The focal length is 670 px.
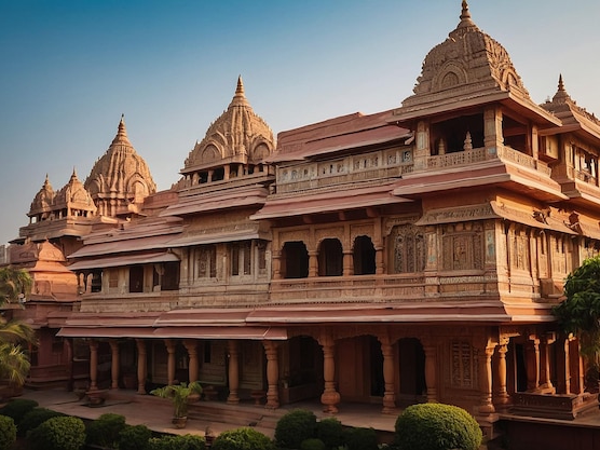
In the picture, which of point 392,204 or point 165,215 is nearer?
point 392,204

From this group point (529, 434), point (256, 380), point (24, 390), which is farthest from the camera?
point (24, 390)

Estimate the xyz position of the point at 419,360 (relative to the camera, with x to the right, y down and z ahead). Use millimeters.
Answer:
(3638, 4148, 20313)

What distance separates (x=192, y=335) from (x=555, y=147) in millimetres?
13141

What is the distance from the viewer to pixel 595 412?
17.4 meters

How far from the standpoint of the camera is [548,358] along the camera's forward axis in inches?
796

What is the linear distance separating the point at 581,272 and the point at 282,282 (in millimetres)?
8694

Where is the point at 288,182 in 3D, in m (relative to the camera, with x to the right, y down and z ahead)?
(-0.38, -1.42, 22.50)

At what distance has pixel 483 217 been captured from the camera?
16906 mm

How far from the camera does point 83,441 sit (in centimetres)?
1844

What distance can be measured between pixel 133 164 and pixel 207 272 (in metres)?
19.9

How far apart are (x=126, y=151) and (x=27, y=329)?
66.9ft

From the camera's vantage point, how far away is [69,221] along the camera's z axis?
37562 mm

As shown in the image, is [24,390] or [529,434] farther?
[24,390]

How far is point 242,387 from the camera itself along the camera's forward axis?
23.4 meters

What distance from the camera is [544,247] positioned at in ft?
64.2

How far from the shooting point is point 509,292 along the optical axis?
16859mm

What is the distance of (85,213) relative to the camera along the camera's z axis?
39094 mm

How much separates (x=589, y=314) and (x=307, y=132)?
11020 millimetres

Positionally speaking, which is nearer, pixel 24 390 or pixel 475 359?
pixel 475 359

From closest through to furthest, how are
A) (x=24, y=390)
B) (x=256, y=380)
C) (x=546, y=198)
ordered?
(x=546, y=198) → (x=256, y=380) → (x=24, y=390)

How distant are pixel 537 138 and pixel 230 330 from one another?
11.1m

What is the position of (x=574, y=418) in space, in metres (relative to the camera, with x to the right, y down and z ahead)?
(6.58, 4.63, 15.95)
